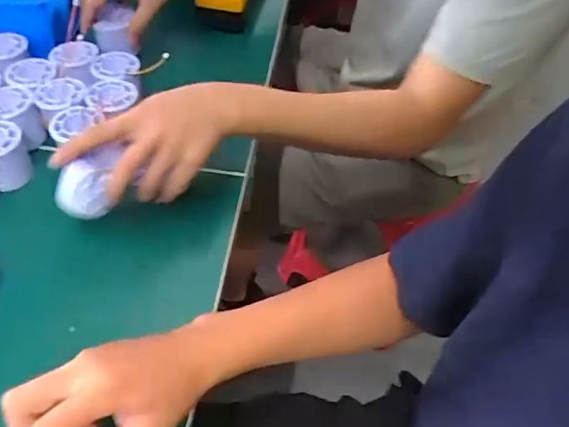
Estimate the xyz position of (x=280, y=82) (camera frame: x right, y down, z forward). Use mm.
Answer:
(-12, -344, 1314)

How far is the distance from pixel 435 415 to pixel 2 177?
464mm

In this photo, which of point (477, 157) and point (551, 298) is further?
point (477, 157)

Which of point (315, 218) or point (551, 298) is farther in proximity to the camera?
point (315, 218)

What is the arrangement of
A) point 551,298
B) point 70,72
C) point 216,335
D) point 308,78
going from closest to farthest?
point 551,298
point 216,335
point 70,72
point 308,78

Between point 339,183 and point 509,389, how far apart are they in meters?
0.53

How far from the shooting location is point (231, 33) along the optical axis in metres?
0.81

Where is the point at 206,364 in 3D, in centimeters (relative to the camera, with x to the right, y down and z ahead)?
(-5.6, 10.9, 35.6)

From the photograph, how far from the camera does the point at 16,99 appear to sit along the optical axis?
0.52 meters

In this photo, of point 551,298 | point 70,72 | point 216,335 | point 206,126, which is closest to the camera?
point 551,298

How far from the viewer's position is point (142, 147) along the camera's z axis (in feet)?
1.45

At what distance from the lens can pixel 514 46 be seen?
532 millimetres

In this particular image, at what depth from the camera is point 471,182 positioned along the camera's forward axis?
0.86 metres

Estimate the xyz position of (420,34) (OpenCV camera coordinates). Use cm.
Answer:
(18.3, -24.4, 69.7)

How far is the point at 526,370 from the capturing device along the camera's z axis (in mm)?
286

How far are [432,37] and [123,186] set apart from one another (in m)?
0.36

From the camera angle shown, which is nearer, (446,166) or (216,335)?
(216,335)

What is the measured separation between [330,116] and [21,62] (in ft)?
1.20

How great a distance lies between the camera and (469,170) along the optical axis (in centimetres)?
84.2

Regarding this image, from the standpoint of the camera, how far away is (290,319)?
0.40m

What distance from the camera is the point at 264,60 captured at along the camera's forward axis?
3.192 ft

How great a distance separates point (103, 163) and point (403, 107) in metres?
0.33

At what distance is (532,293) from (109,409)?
0.844ft
